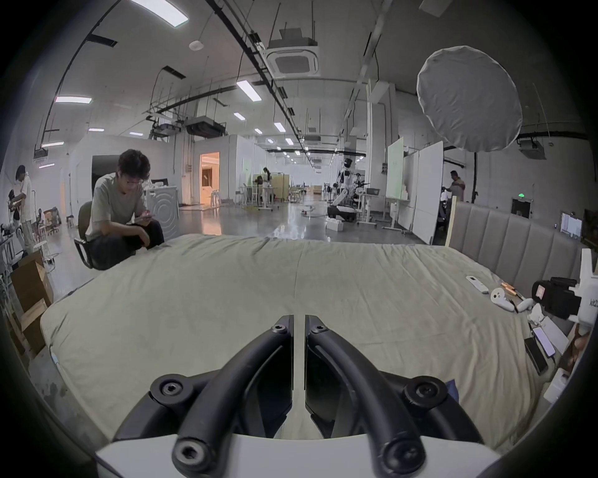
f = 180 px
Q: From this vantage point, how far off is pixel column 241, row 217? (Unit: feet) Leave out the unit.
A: 14.8
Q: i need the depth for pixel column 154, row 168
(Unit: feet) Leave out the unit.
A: 16.4
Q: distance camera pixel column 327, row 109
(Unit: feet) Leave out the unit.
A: 19.8
